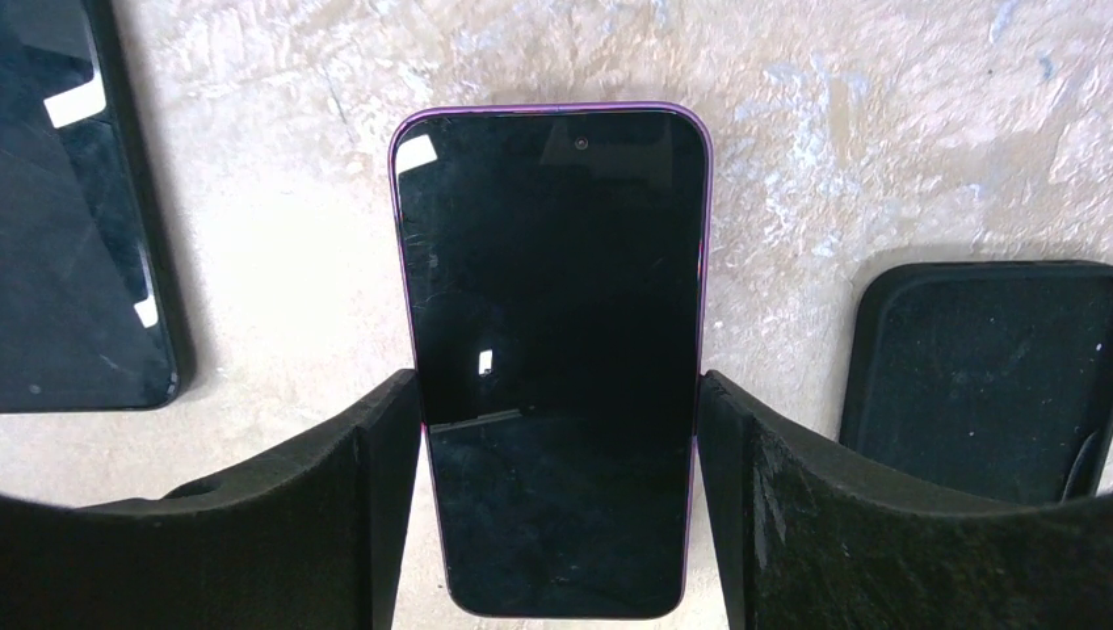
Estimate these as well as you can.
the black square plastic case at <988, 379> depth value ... 16.6 cm
